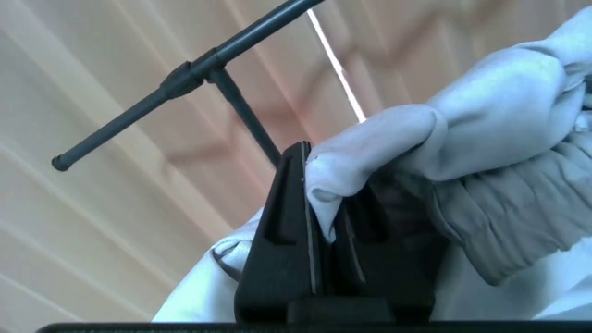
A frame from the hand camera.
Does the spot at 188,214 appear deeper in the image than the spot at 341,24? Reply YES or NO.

YES

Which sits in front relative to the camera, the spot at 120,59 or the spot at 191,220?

spot at 120,59

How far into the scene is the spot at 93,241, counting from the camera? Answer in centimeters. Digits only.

81.3

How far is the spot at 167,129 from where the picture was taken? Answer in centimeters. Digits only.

64.9

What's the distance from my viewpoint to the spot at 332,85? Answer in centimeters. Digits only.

60.8

